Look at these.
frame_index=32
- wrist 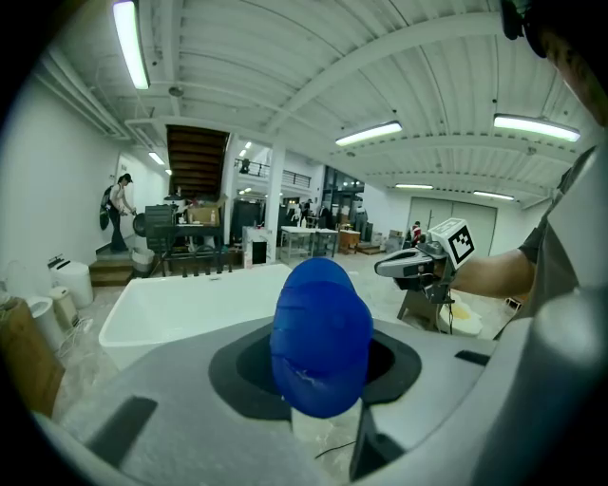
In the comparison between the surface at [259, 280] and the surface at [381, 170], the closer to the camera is the surface at [259, 280].
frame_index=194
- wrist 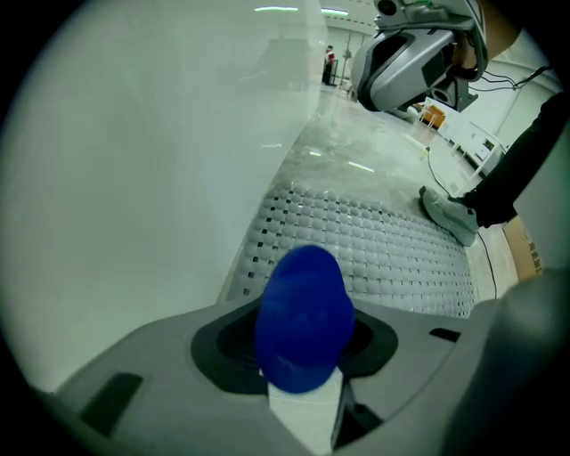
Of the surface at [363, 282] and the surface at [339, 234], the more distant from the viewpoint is the surface at [339, 234].
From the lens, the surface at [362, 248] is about 0.8 ft away.
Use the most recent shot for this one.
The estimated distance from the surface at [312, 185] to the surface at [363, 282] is 0.8 ft.
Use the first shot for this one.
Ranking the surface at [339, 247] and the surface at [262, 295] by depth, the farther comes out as the surface at [339, 247].
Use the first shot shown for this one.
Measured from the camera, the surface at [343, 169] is 13.1 ft away.
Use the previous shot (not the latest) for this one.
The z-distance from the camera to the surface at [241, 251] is 9.1 ft.
